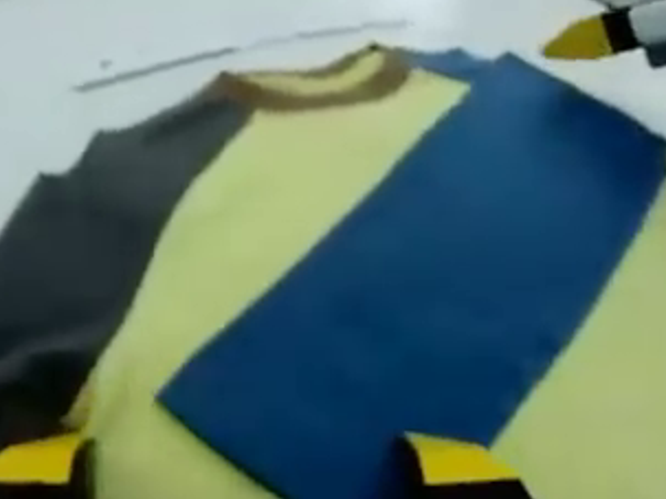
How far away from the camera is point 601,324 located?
16.1 centimetres

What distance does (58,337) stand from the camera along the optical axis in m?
0.14

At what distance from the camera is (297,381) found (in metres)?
0.14

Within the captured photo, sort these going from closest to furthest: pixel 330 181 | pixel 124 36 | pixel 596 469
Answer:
pixel 596 469
pixel 330 181
pixel 124 36

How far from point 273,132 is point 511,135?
131 millimetres

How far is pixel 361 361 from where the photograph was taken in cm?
14.3

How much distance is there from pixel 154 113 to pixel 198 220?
4.26 inches

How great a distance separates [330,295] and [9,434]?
0.11 metres

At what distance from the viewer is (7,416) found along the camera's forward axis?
104 mm

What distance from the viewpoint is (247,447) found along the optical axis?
121 mm

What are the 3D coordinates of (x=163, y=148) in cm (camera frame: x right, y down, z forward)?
(-8.4, -5.2, 22.1)

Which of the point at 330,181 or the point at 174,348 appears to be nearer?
the point at 174,348

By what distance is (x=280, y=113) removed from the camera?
0.811 ft

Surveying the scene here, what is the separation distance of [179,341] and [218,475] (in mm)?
49

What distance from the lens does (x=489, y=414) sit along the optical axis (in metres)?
0.13

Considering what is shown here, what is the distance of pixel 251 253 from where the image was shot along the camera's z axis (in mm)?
176

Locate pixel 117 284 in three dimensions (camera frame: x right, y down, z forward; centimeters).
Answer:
(-7.9, 1.3, 16.0)

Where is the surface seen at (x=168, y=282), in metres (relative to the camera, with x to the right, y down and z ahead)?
(-0.060, 0.012, 0.164)

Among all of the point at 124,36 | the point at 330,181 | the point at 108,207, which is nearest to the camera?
the point at 108,207

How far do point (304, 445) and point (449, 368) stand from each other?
5.1 centimetres

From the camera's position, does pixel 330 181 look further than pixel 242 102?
No

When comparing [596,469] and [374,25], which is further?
[374,25]

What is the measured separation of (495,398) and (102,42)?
40.1 cm
